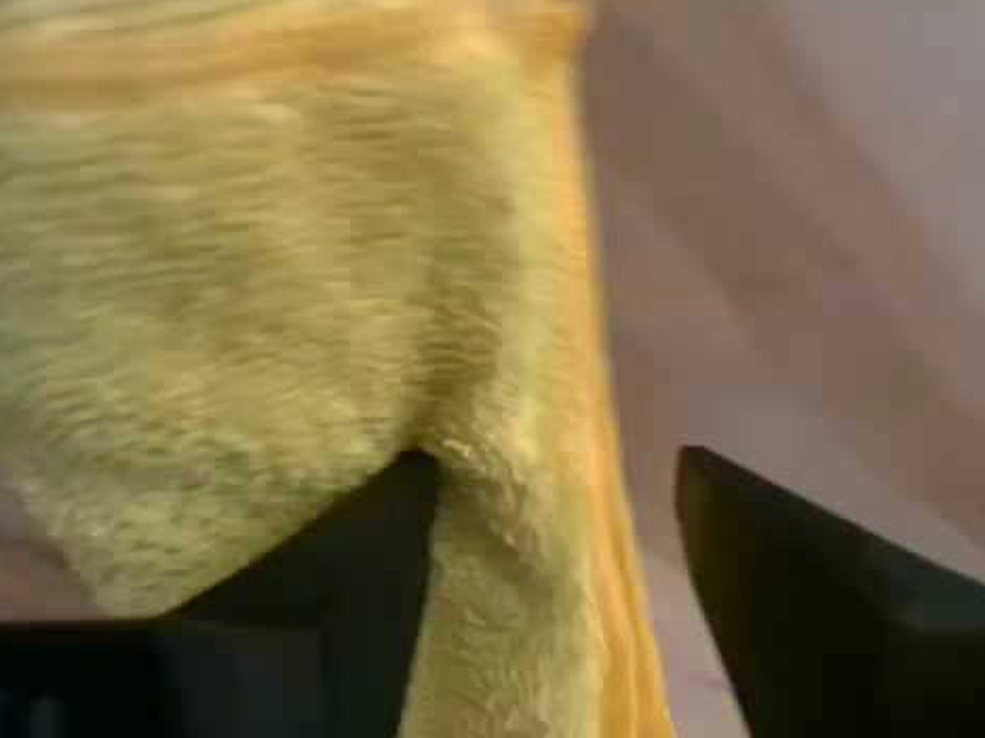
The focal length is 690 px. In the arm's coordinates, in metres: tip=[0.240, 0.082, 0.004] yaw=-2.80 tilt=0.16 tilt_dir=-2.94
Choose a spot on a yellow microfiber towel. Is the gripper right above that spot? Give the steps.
Yellow microfiber towel: at (211, 188)
Going straight down, the gripper lands at: (559, 471)
Gap right in the image ≈ -0.047 m
Gap up in the image ≈ 0.046 m
Image right, in the arm's axes = (cos(yaw), sin(yaw)) = (cos(-2.80), sin(-2.80)) = (-0.942, -0.335)
Image up, in the arm's axes = (-sin(yaw), cos(yaw)) = (0.335, -0.942)
Move = gap right × image right + gap up × image up = -0.047 × (-0.942, -0.335) + 0.046 × (0.335, -0.942) = (0.060, -0.028) m
New position = tip + move = (0.240, 0.082) + (0.060, -0.028) = (0.300, 0.054) m
Distance to move = √(0.060² + (-0.028)²) = 0.066 m
Lined up (within 0.02 m)? 0.066 ≥ 0.02, so no
